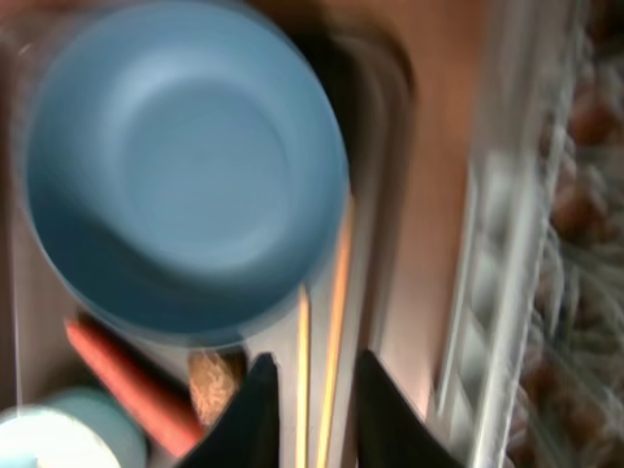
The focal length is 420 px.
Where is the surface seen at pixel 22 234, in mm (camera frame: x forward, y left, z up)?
(326, 221, -1)

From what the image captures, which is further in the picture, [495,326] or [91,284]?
[91,284]

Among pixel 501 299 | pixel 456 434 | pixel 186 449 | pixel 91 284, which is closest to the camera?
pixel 501 299

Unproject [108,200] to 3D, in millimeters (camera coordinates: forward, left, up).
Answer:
(295, 141, 23)

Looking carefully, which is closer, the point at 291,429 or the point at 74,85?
the point at 74,85

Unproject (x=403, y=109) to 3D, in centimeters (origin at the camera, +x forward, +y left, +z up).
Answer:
(26.3, -5.8, 7.8)

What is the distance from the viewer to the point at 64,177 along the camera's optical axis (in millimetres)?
275

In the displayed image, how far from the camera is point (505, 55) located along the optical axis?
217 mm

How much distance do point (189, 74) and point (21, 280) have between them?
0.212m

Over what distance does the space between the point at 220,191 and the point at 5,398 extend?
0.259 meters

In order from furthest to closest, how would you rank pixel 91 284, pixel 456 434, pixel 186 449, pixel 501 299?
pixel 186 449, pixel 91 284, pixel 456 434, pixel 501 299

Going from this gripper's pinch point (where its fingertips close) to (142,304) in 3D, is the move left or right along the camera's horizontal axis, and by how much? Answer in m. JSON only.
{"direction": "left", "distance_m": 0.113}

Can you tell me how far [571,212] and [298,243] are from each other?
170 millimetres

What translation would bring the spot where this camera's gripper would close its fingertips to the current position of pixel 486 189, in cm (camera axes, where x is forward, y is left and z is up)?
(12.0, -8.8, 5.7)

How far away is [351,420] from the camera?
30.5 centimetres

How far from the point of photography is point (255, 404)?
7.3cm

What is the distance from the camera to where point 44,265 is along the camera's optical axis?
32.7 centimetres

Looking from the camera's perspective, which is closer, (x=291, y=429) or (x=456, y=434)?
(x=456, y=434)

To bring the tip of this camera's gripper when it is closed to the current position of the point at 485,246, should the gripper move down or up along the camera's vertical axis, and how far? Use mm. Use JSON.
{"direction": "up", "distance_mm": 28}

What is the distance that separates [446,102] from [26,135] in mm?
254

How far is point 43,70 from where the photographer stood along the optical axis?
0.300 metres

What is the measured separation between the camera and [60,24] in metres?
0.291

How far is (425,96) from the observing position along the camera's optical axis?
260 mm

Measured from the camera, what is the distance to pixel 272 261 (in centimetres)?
28.3

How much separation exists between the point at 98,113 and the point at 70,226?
0.250 feet

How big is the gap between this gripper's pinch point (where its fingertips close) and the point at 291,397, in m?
0.232

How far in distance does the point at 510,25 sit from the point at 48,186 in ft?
0.945
